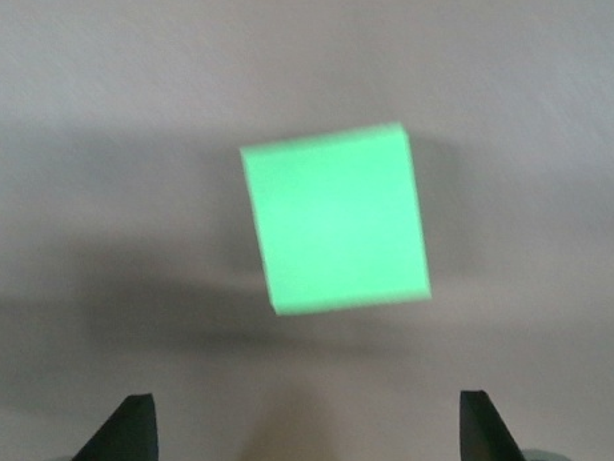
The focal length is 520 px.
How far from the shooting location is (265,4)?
9.27 inches

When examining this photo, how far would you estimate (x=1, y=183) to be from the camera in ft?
0.89

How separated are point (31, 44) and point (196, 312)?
154 millimetres

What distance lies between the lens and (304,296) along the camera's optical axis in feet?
0.64

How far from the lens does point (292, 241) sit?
191mm

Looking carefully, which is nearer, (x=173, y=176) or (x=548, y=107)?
(x=548, y=107)

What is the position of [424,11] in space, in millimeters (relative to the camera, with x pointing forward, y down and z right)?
(225, -99, 53)

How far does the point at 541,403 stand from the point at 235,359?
0.510ft

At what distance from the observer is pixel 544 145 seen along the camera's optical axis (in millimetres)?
228

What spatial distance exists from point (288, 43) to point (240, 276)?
0.12 metres

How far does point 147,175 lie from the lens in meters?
0.26

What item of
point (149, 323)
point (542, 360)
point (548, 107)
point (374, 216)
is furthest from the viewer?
point (149, 323)

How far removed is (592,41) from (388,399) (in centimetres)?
19.4

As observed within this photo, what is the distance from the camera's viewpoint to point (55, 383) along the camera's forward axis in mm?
289

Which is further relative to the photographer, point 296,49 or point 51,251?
point 51,251

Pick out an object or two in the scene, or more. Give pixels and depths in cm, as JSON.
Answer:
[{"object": "green block", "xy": [338, 217], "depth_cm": 18.6}]

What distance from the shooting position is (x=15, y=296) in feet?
0.93

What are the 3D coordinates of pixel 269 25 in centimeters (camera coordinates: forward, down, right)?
(23.7, -9.5, -1.7)
